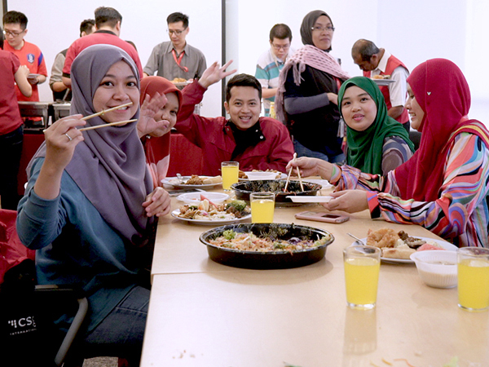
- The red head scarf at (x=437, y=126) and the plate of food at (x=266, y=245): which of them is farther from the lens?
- the red head scarf
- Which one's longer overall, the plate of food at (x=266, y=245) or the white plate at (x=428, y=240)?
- the plate of food
